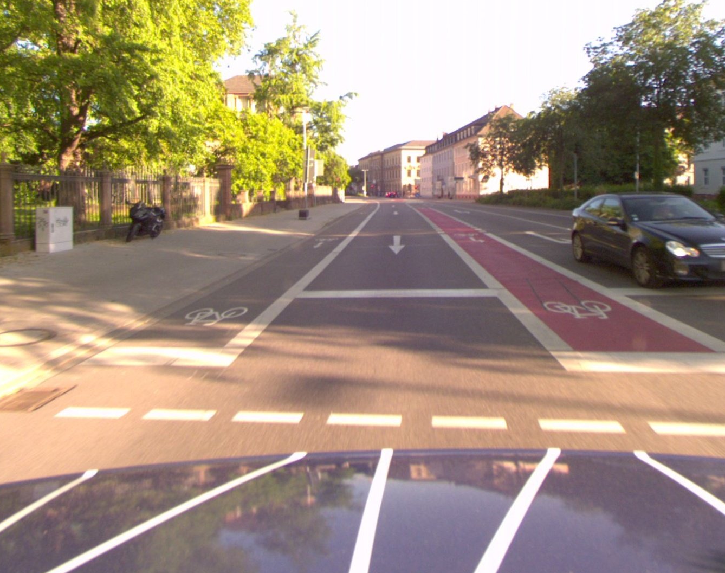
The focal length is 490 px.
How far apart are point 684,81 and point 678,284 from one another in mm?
21146

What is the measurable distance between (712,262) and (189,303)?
25.5 ft

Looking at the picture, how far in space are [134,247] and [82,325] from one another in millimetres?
7729

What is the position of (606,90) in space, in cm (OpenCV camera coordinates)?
(1227, -978, 2295)

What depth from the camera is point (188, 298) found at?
8.66 meters

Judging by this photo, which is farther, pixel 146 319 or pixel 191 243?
pixel 191 243

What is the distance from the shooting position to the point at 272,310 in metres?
7.55

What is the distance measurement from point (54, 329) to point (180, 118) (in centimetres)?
1307

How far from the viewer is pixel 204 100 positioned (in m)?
17.5

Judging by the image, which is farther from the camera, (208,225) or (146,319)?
(208,225)

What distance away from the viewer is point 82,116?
52.6 feet

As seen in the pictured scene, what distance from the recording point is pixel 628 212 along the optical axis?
998 cm

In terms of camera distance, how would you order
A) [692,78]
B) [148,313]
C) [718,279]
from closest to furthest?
[718,279] < [148,313] < [692,78]

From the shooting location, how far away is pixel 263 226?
22.1 metres

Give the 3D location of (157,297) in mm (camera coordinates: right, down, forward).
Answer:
(-3394, 128, 8576)

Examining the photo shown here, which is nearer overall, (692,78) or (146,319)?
(146,319)

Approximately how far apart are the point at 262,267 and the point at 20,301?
4917mm

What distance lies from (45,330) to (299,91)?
4951 centimetres

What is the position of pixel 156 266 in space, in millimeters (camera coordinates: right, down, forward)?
(-4518, -502, 11241)

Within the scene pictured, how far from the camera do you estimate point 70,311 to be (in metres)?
7.59

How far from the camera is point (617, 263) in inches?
318

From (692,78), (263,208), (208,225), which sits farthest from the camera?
(263,208)

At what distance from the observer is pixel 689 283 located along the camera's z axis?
21.4ft
